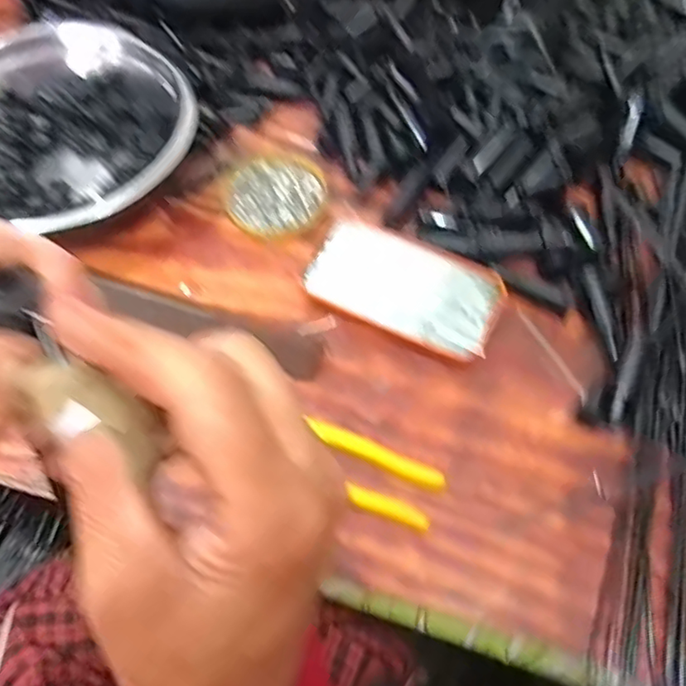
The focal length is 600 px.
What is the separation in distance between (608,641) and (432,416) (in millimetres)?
171

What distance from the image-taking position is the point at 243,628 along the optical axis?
0.521 ft

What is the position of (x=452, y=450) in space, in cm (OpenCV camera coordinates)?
(7.5, 7.4, 41.4)

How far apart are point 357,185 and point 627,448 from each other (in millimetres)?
295

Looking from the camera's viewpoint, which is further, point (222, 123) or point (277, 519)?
point (222, 123)

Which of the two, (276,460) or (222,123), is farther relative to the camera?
(222,123)

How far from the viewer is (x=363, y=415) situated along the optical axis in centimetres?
41.8

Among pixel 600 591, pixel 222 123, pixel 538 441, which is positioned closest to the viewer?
pixel 600 591

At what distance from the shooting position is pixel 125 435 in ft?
0.52

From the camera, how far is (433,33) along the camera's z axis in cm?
54.5

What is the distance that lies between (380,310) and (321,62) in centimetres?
26.7

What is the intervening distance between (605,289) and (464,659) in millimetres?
771

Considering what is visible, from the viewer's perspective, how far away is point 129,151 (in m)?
0.54

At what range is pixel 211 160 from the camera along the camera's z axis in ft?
1.75

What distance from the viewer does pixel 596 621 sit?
362 mm

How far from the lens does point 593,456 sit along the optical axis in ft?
1.33

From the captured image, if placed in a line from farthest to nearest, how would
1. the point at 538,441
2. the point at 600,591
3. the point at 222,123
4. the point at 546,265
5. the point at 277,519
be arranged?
the point at 222,123, the point at 546,265, the point at 538,441, the point at 600,591, the point at 277,519

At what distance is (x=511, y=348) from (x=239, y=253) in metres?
0.22

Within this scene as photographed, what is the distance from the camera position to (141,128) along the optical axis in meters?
0.54

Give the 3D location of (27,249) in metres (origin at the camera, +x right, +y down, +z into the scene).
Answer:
(-0.090, -0.027, 0.173)

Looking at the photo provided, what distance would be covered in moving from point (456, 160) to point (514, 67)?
0.10m

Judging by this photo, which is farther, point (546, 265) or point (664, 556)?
point (546, 265)

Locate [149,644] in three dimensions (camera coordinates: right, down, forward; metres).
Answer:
(-0.051, 0.079, 0.159)
